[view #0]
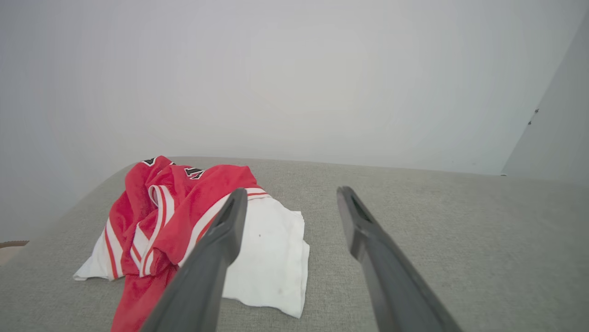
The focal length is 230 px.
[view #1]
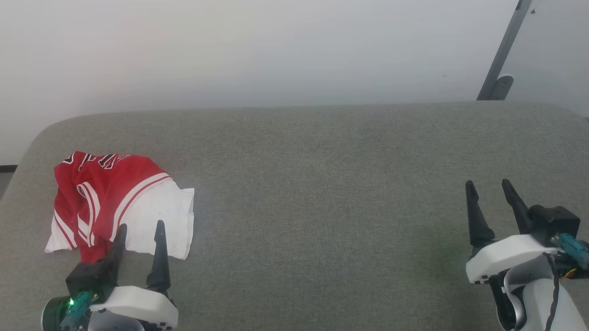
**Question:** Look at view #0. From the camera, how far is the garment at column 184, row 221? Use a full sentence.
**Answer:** The camera sees the garment at column 184, row 221 at a depth of 22.3 cm.

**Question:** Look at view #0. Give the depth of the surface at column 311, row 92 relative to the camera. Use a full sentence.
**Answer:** Relative to the camera, the surface at column 311, row 92 sits at a depth of 57.6 cm.

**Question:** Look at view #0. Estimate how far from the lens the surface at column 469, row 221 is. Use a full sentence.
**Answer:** Measured from the camera, the surface at column 469, row 221 is 32.8 cm away.

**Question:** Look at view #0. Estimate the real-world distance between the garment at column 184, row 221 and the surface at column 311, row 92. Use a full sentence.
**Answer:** The 3D distance between the garment at column 184, row 221 and the surface at column 311, row 92 comes to 44.9 cm.

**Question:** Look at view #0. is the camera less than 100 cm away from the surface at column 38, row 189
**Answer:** yes

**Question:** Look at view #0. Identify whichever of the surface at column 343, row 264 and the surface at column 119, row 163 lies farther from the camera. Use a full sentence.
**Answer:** Looking at the surface at column 343, row 264 and the surface at column 119, row 163, the one further back is the surface at column 119, row 163.

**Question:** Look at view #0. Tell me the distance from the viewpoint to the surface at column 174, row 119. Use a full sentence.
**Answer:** From the look of it, the surface at column 174, row 119 is 60.4 cm from the camera.

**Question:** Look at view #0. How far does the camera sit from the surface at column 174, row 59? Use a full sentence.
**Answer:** The z-distance from the camera to the surface at column 174, row 59 is 53.6 cm.

